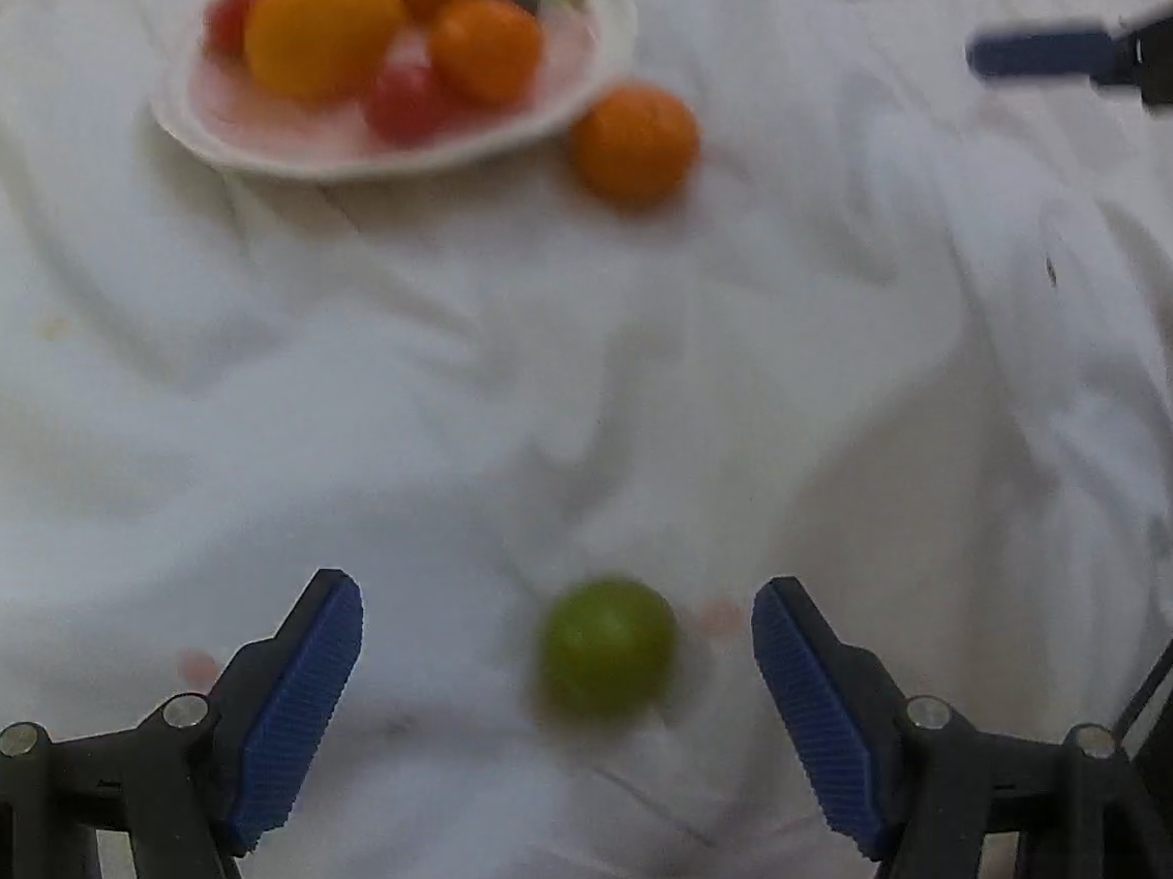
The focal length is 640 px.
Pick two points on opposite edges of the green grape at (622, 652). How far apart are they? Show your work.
Actual size: about 3.1 cm
Edge pixels: (536, 649), (676, 655)
Apparent size = sqrt((676 - 536)^2 + (655 - 649)^2) = 140 px
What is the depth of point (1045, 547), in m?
0.156
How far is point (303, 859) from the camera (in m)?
0.116
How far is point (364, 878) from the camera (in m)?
0.115
